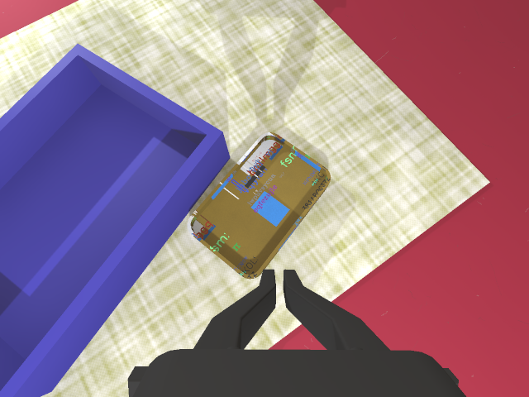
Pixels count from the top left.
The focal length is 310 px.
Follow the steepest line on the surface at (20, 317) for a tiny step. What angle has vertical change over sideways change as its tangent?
0 degrees.

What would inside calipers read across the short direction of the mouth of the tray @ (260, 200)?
2.5 inches.

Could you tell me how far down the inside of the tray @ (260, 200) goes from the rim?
0.3 inches.

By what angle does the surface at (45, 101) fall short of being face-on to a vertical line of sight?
90 degrees.

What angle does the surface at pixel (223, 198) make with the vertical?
90 degrees.

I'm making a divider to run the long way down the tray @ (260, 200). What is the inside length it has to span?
4.0 inches.

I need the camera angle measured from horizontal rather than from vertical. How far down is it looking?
73 degrees.

